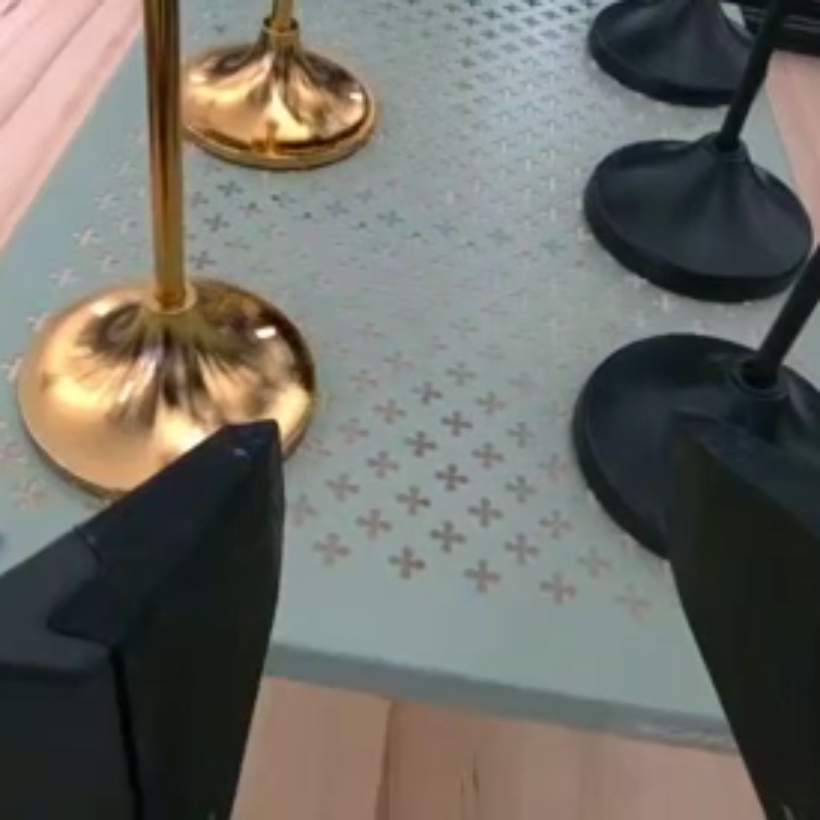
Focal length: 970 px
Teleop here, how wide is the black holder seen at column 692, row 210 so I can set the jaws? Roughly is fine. ~68 millimeters
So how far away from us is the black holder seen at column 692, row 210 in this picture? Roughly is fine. ~285 millimeters
